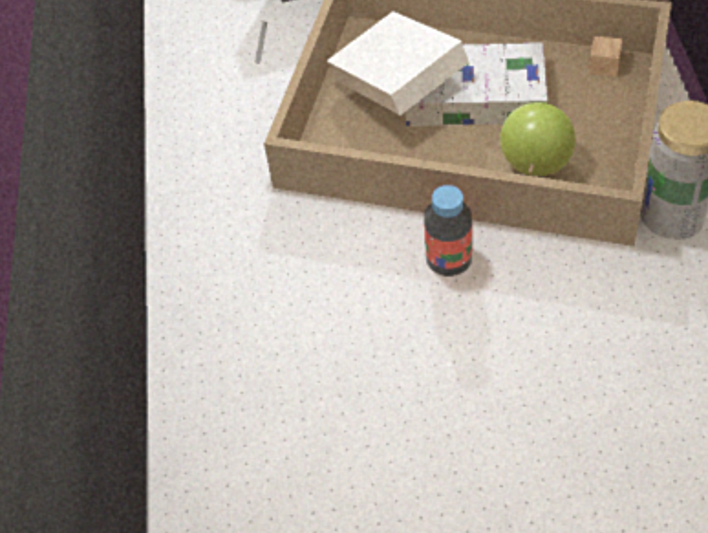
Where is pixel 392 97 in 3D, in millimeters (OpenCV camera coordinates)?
(42, -183, 1269)

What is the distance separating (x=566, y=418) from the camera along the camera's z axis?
3.697 ft

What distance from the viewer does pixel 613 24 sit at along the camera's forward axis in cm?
137.5

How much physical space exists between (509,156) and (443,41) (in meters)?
0.153

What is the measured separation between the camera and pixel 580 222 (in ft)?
4.028

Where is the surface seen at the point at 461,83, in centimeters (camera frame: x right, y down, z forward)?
(12.4, -21.0, 133.7)

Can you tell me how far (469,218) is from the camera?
1.182 metres

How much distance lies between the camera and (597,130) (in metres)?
1.331

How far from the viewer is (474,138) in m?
1.338

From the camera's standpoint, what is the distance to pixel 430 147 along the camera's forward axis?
1.335 m

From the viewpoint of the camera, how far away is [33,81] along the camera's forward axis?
1.181m

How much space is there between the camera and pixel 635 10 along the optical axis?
1.349 meters

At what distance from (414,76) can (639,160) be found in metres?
0.256

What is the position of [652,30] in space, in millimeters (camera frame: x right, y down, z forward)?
(350, -277, 1367)
